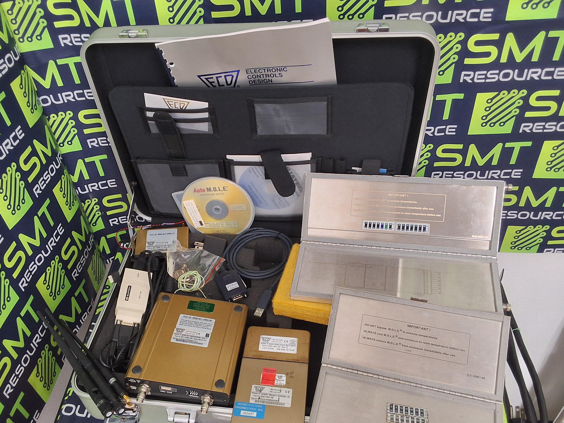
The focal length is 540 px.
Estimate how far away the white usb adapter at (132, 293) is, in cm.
76.8
